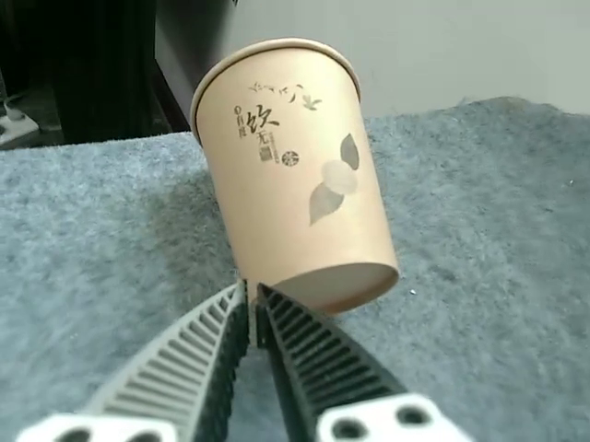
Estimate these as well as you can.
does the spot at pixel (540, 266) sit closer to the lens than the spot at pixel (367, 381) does no
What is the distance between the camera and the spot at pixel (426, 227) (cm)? About 20.2 cm from the camera.
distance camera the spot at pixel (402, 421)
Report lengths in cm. Looks like 7.6 cm.
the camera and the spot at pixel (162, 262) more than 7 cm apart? yes
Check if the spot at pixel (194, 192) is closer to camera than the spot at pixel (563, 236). yes
